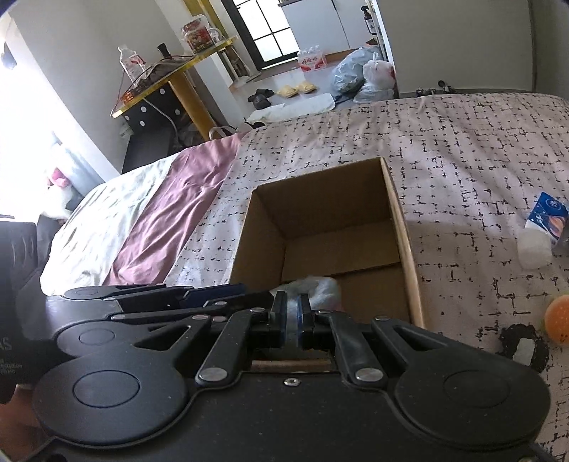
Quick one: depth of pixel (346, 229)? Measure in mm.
335 millimetres

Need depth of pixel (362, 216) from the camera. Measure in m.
0.318 metres

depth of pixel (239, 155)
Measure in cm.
60.6 centimetres

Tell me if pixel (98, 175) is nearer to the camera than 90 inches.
Yes

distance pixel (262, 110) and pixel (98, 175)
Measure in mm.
1340 millimetres

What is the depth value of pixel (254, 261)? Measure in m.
0.270 metres

